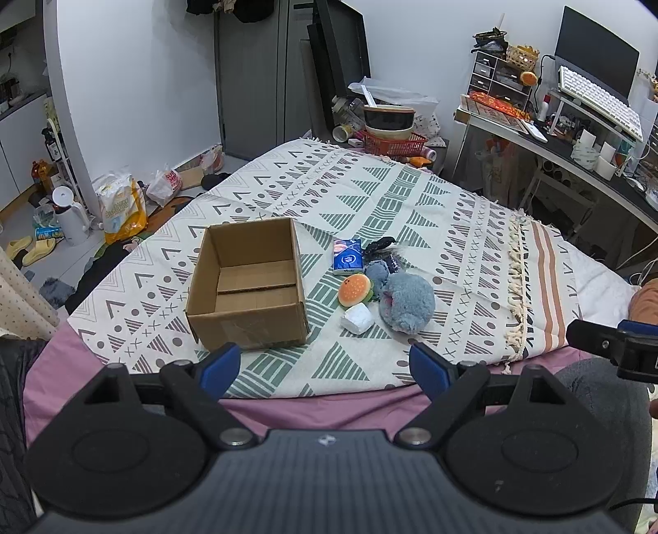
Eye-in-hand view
[INFO] depth to pixel (388, 83): 111.0 cm
[INFO] distance from camera to pixel (206, 70): 137.6 cm
[INFO] pixel (126, 144) or pixel (503, 485) farther away: pixel (126, 144)
[INFO] distance camera to pixel (387, 166): 83.5 cm
[INFO] pixel (388, 83) to pixel (219, 62) dist: 102.8 cm
[INFO] pixel (219, 62) depth beyond pixel (82, 268): 31.2 cm
[INFO] d(pixel (126, 144), pixel (503, 485)): 167.0 cm
[INFO] pixel (82, 268) to pixel (206, 70) straight line: 126.0 cm
